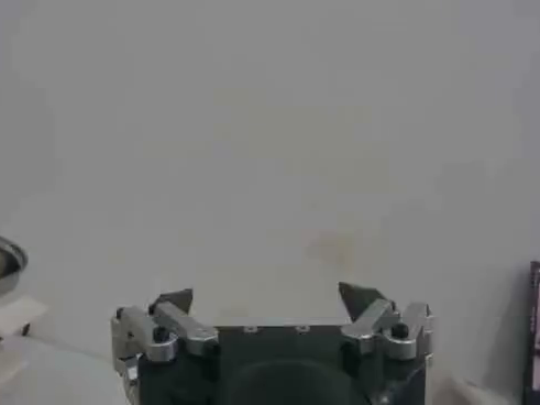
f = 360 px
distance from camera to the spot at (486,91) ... 68 cm
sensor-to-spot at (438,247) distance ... 69 cm
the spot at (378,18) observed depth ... 67 cm
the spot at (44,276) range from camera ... 64 cm
